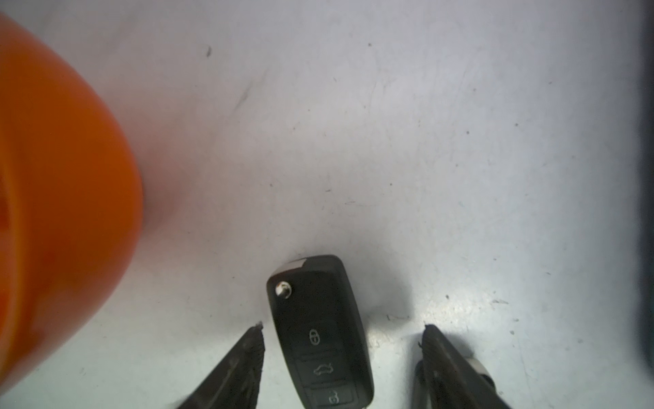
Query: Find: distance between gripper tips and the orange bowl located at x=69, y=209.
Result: 90 mm, roughly.
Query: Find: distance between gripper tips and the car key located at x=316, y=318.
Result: 13 mm, roughly.
